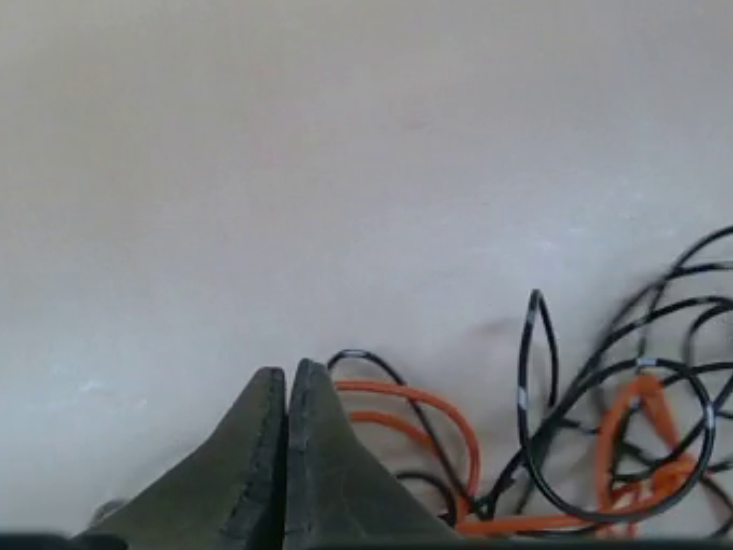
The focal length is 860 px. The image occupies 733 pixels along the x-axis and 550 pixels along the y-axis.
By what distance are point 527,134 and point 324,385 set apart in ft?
0.260

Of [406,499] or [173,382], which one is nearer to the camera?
[406,499]

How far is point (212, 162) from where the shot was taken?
182 mm

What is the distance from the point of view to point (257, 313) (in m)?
0.177

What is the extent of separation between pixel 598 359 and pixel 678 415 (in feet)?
0.063

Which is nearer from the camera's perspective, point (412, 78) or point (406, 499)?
point (406, 499)

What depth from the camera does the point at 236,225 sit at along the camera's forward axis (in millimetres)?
180

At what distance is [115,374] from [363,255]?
57 millimetres

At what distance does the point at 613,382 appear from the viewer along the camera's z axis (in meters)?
0.175

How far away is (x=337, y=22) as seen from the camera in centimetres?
18.6

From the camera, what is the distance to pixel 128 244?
7.05 inches

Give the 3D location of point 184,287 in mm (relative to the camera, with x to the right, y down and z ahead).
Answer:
(-38, 3, 178)

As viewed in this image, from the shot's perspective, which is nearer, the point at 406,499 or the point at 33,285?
the point at 406,499

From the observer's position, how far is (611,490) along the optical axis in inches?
6.73

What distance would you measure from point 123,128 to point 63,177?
0.017 metres

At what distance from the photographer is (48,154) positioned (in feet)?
0.596

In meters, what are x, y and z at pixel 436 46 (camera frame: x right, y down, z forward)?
(0.015, -0.049, 0.185)

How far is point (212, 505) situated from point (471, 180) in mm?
111

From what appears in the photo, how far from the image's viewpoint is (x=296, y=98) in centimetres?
18.3

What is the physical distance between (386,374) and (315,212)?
37 mm

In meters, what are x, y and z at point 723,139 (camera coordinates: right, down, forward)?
(0.075, -0.028, 0.182)
